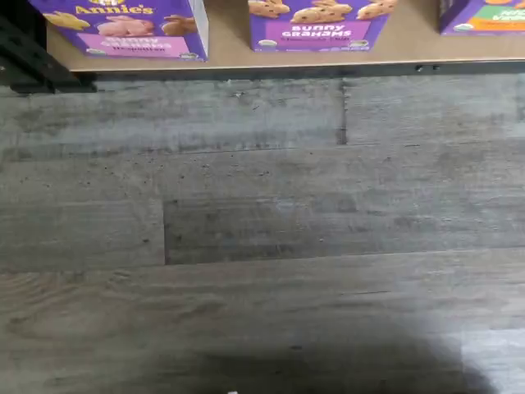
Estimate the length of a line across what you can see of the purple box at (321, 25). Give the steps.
True size ~ 13.4 cm
Edge pixels: (251, 25), (383, 25)
Size in the image = 383 - 251 = 132 px
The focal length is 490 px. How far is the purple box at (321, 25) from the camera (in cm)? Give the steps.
Depth = focal length * true size / size in the image = 490 * 13.4 / 132 = 49.7 cm
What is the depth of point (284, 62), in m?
0.581
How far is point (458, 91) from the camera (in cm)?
64.7
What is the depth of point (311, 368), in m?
0.617
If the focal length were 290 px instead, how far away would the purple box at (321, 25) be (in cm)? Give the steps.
Depth = focal length * true size / size in the image = 290 * 13.4 / 132 = 29.4 cm
